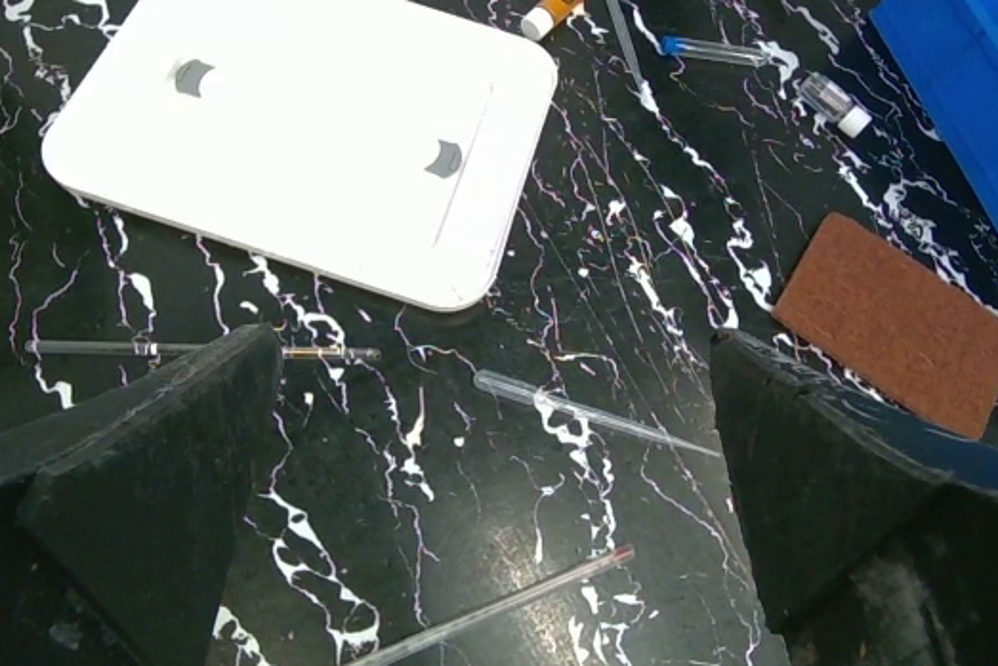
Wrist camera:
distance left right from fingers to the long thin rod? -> Roughly 1.9cm to the left for the long thin rod.
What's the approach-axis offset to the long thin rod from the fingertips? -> Estimated 2.0cm.
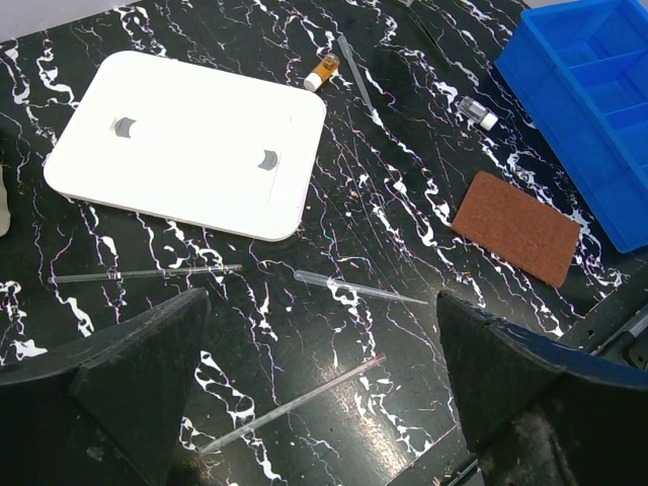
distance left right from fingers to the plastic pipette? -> Roughly 3.4cm to the right for the plastic pipette.
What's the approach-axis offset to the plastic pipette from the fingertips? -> Estimated 16.9cm.
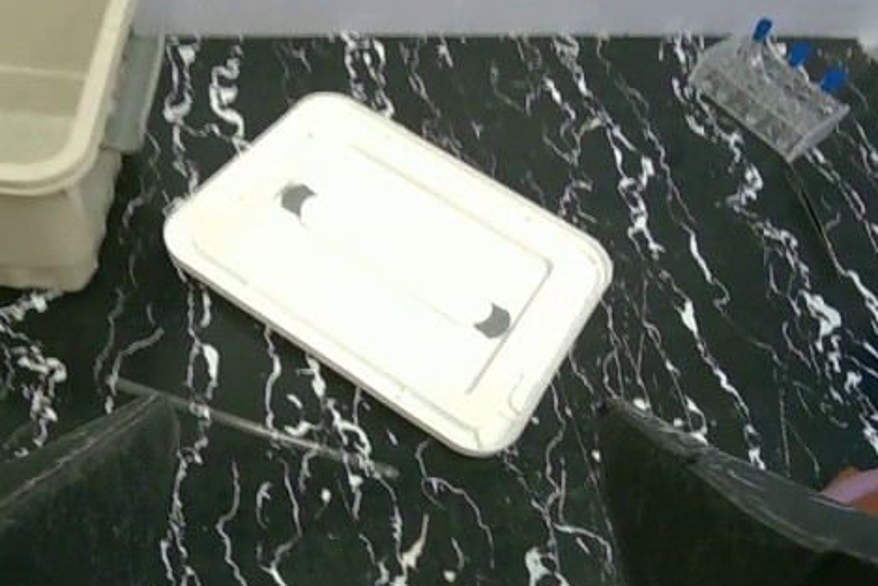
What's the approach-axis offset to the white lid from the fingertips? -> Estimated 30.8cm.
